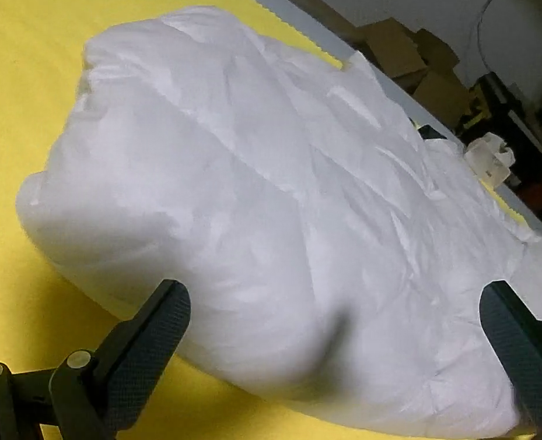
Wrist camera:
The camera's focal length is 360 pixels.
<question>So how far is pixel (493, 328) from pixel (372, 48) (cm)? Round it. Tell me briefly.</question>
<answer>The straight-line distance between pixel (493, 328) and pixel (372, 48) is 130 cm.</answer>
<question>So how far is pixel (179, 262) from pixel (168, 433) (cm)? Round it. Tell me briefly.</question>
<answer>The straight-line distance between pixel (179, 262) and pixel (168, 433) is 10 cm.</answer>
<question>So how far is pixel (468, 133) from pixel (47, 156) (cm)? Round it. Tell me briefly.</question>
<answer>The straight-line distance between pixel (468, 133) and pixel (47, 156) is 164 cm.</answer>
